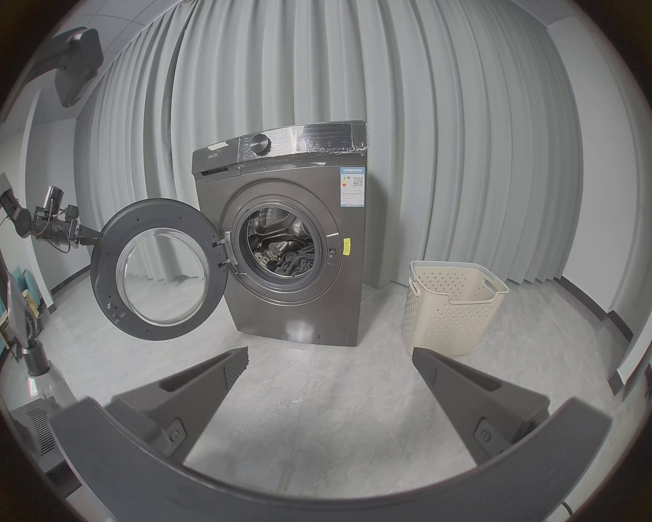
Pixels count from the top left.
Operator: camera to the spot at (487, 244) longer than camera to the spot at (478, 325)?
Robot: yes
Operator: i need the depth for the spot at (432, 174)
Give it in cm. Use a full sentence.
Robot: The distance between the lens and the spot at (432, 174) is 85.2 cm.
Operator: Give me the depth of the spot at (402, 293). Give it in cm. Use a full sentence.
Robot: Along the camera's viewing axis, the spot at (402, 293) is 111.0 cm out.
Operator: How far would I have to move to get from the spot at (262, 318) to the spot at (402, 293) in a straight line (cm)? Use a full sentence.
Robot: The straight-line distance between the spot at (262, 318) and the spot at (402, 293) is 87.4 cm.
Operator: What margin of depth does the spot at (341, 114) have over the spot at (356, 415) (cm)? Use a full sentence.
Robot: Along the optical axis, the spot at (341, 114) is offset behind the spot at (356, 415) by 30.1 cm.
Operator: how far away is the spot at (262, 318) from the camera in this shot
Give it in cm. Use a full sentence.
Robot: Looking through the camera, the spot at (262, 318) is about 73.6 cm away.
